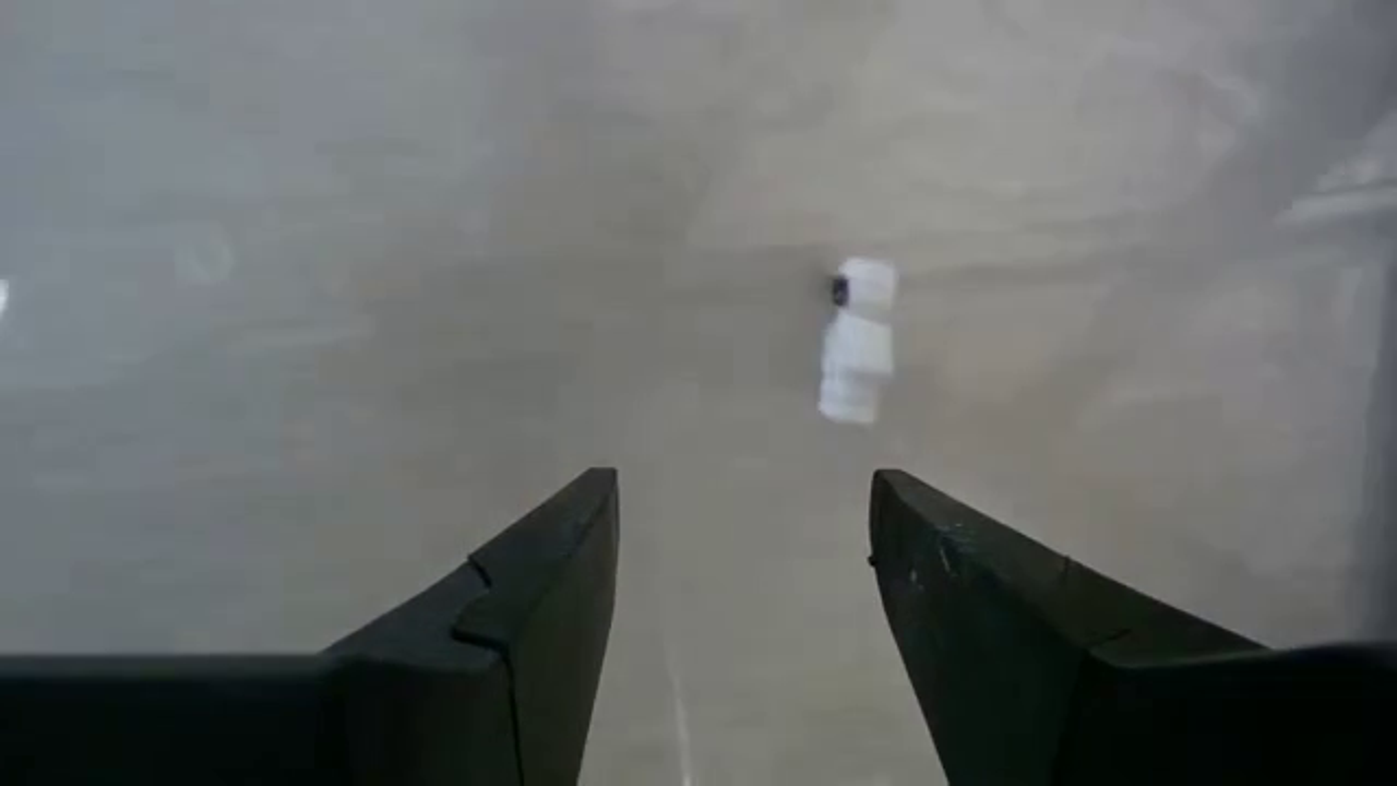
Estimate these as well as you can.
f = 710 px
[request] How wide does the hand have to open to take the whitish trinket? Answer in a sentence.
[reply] The whitish trinket is roughly 16 mm across.
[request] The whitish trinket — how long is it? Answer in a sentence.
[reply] Measured along its longest side, the whitish trinket is about 38 mm.
